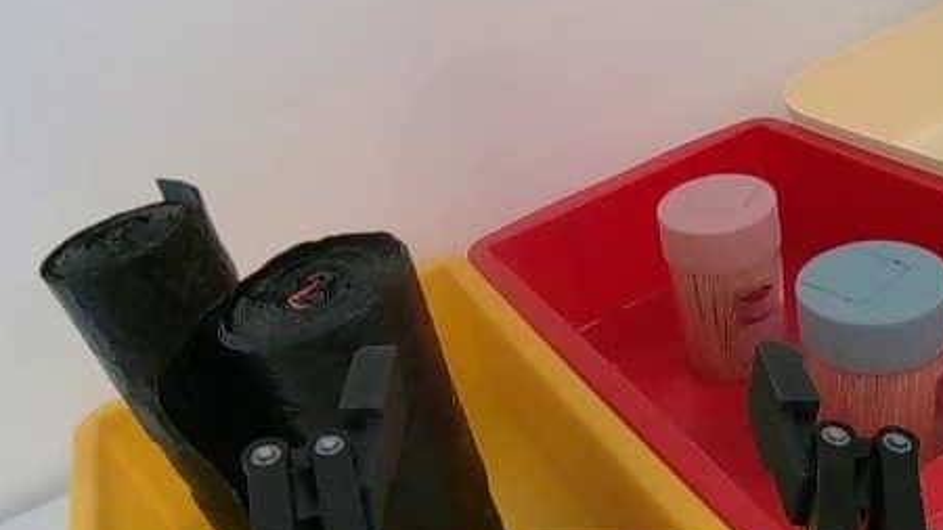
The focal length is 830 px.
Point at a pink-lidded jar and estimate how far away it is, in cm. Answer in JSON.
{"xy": [721, 281], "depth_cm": 32.9}
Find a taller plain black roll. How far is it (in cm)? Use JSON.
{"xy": [128, 292], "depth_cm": 23.8}
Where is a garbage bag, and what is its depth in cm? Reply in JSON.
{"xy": [313, 350], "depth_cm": 17.6}
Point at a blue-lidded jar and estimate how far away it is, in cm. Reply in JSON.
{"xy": [874, 334], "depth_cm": 25.0}
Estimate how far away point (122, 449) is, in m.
0.35
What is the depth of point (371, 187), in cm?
43.5
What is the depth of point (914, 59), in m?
0.55
